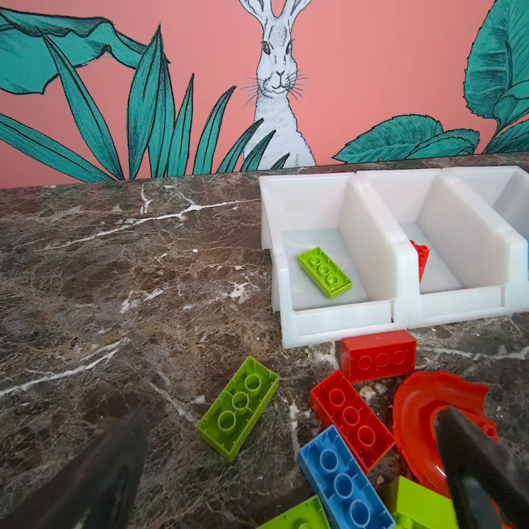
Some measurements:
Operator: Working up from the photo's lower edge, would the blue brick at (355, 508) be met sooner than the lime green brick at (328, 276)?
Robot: yes
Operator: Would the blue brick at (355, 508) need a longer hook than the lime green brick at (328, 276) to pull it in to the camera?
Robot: no
